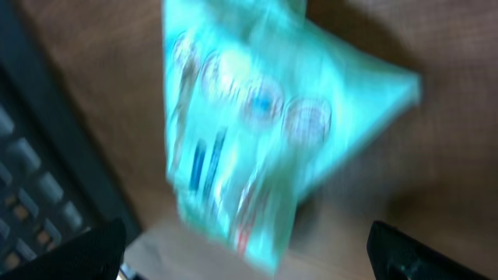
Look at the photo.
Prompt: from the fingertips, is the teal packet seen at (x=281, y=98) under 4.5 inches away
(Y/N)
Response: Y.

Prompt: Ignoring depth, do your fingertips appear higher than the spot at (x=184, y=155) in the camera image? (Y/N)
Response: N.

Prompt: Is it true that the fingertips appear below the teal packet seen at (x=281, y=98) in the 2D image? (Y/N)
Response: Y.

